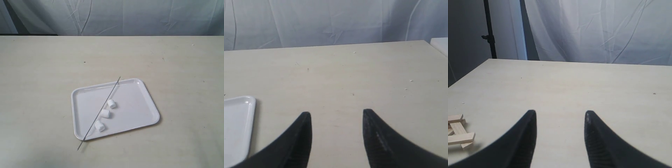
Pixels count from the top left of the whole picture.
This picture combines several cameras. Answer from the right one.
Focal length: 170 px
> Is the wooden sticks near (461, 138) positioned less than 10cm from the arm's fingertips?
no
